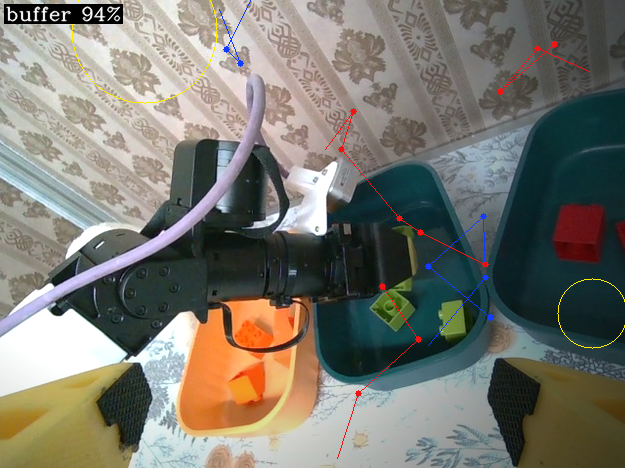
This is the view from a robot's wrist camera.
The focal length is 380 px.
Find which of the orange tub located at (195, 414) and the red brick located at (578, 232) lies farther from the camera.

the orange tub

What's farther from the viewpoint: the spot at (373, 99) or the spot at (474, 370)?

the spot at (373, 99)

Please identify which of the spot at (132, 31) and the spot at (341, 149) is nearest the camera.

the spot at (132, 31)

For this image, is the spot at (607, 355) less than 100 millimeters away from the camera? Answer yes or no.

no

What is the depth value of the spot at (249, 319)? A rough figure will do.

530 millimeters

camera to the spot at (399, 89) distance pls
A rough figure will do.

496 millimeters

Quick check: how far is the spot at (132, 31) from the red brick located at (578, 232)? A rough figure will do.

551 millimeters

